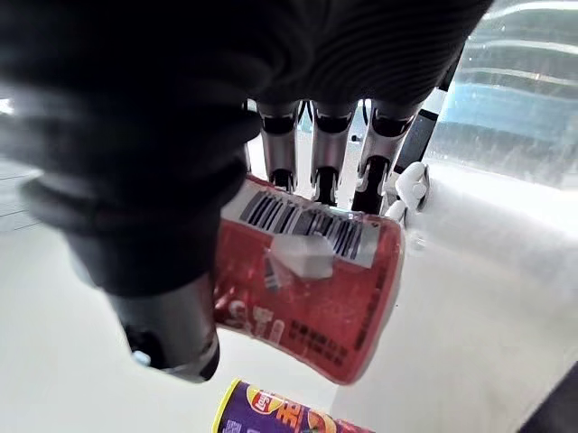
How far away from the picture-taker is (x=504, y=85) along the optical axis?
285mm

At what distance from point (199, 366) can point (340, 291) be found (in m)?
0.051

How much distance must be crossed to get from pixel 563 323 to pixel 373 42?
224mm

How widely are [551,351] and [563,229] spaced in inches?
3.46

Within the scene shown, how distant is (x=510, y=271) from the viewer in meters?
0.233

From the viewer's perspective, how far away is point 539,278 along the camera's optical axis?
20.4 cm

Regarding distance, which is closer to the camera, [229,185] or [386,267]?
[229,185]

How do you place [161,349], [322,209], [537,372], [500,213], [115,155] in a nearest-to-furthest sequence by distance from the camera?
[115,155] → [161,349] → [322,209] → [537,372] → [500,213]

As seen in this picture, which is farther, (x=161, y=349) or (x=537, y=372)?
(x=537, y=372)

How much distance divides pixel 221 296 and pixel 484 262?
0.911 feet

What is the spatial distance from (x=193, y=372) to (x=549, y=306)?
24.0 cm

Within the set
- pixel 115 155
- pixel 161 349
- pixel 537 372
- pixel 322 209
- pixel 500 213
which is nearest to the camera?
pixel 115 155

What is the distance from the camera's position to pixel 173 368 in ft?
0.260

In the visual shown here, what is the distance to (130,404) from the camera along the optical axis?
59.4cm

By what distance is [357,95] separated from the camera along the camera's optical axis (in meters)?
0.085

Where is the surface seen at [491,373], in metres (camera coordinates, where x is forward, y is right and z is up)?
(0.212, 0.164, -0.114)

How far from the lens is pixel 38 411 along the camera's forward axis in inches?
21.95

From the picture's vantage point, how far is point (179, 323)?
0.073 metres

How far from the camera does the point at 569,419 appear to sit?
137 mm

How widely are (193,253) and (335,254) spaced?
0.051 meters

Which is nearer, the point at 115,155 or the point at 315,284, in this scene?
the point at 115,155

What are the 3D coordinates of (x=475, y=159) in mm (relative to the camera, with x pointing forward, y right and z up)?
(321, 227, 80)

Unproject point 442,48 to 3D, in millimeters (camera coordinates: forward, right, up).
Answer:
(69, 40, 45)
